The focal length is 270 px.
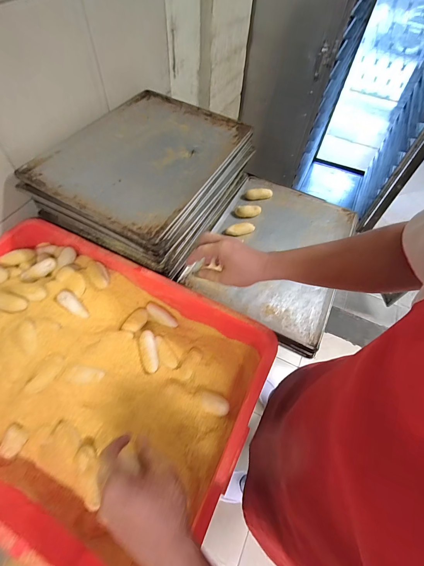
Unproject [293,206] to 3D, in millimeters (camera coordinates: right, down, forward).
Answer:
(236, -220, 782)

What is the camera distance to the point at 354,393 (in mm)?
268

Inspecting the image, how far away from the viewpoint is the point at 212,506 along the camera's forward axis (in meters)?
0.352

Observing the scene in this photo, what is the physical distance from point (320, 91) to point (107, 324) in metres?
1.558

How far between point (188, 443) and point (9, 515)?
0.248 m

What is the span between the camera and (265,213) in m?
0.748

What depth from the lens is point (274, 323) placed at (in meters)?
0.574

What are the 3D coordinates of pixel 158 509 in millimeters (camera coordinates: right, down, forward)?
(-57, 237, 283)

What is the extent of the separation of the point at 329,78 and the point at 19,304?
162.3 cm

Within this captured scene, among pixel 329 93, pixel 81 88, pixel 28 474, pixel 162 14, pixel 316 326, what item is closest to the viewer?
pixel 28 474

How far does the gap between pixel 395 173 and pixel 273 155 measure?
0.683 meters

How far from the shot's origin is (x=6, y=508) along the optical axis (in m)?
0.368

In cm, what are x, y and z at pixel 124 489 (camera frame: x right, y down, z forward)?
(-9.4, 22.1, 29.0)

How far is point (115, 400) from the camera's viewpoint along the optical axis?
1.492ft

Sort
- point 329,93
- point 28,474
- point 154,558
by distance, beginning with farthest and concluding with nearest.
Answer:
point 329,93 > point 28,474 > point 154,558

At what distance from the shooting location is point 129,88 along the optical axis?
807 mm

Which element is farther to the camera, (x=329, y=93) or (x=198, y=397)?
(x=329, y=93)

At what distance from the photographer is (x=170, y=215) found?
0.528 metres

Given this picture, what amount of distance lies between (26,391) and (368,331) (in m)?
1.678

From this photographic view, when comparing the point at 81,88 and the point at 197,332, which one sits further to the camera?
the point at 81,88

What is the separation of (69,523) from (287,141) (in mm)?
1865

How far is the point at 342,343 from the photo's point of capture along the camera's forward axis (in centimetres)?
148.0

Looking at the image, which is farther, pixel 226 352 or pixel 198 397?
pixel 226 352
